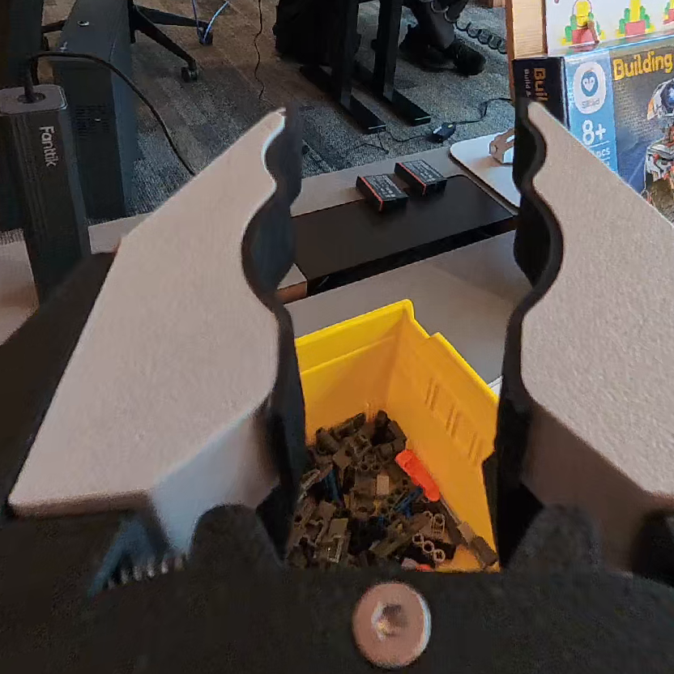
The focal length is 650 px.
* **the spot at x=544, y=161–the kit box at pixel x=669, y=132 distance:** 572 mm
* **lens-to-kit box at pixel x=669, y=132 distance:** 569 mm
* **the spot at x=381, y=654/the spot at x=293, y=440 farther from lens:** the spot at x=293, y=440
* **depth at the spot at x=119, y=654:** 59 mm
